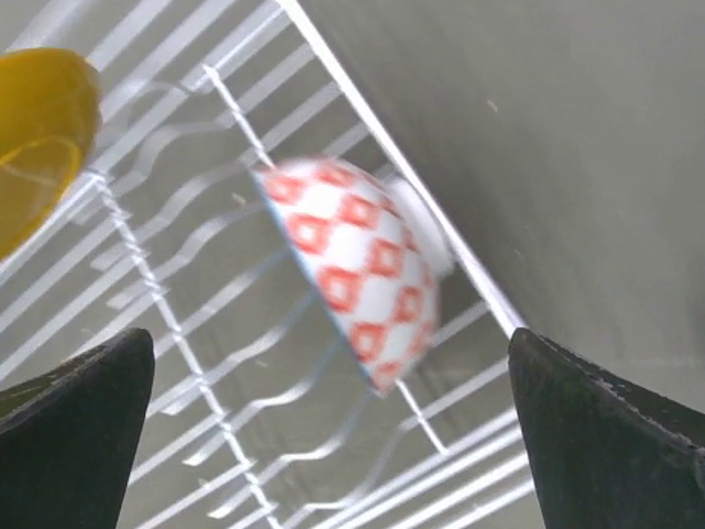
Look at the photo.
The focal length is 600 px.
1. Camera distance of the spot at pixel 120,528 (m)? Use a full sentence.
The spot at pixel 120,528 has a depth from the camera of 0.403 m.
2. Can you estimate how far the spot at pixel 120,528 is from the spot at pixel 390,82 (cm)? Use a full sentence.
From the spot at pixel 390,82 to the spot at pixel 120,528 it is 34.5 cm.
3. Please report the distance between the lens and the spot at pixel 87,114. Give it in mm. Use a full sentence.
The spot at pixel 87,114 is at a depth of 251 mm.
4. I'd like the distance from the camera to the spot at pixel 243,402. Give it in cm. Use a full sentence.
In camera coordinates, the spot at pixel 243,402 has a depth of 37.4 cm.
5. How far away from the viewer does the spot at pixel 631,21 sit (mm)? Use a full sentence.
The estimated depth of the spot at pixel 631,21 from the camera is 305 mm.
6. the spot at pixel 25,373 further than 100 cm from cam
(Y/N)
N
